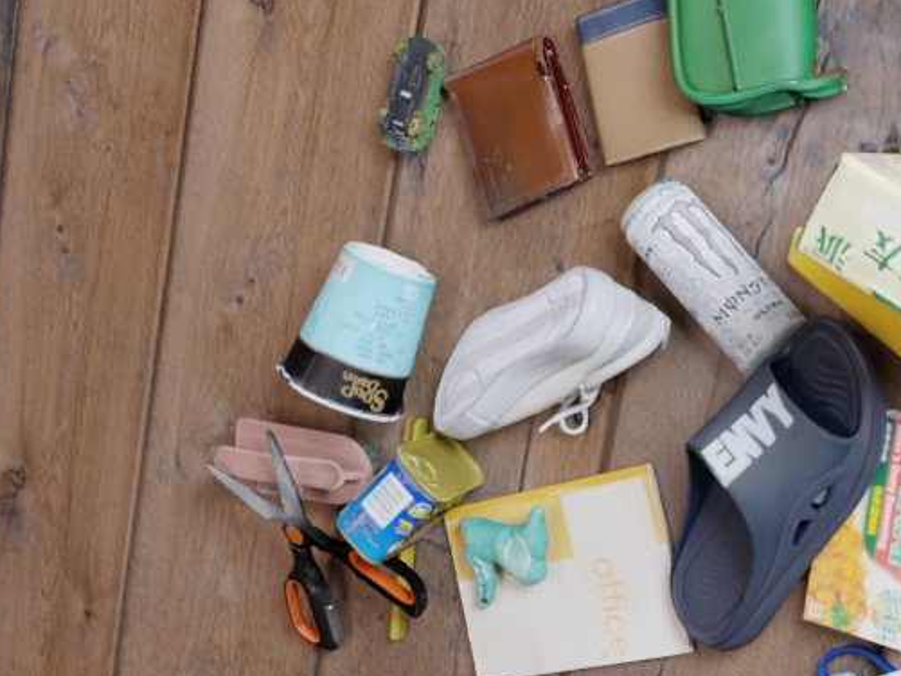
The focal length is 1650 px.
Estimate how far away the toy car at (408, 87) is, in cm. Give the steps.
Opposite edges: (426, 37), (401, 153)
True span across the view ≈ 9.4 cm
Span in pixels = √((426 - 401)² + (153 - 37)²) = 119 px
Depth = focal length × true span / span in pixels = 1650 × 9.4 / 119 = 130.3 cm
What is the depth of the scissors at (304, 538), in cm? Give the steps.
Opposite edges: (213, 463), (311, 644)
True span across the view ≈ 17.1 cm
Span in pixels = √((311 - 213)² + (644 - 463)²) = 206 px
Depth = focal length × true span / span in pixels = 1650 × 17.1 / 206 = 137.0 cm
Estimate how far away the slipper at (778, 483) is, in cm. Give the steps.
Opposite edges: (861, 350), (673, 606)
True span across the view ≈ 21.6 cm
Span in pixels = √((861 - 673)² + (606 - 350)²) = 318 px
Depth = focal length × true span / span in pixels = 1650 × 21.6 / 318 = 112.1 cm
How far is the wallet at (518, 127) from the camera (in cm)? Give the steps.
Opposite edges: (496, 54), (545, 200)
True span across the view ≈ 11.8 cm
Span in pixels = √((545 - 496)² + (200 - 54)²) = 154 px
Depth = focal length × true span / span in pixels = 1650 × 11.8 / 154 = 126.4 cm
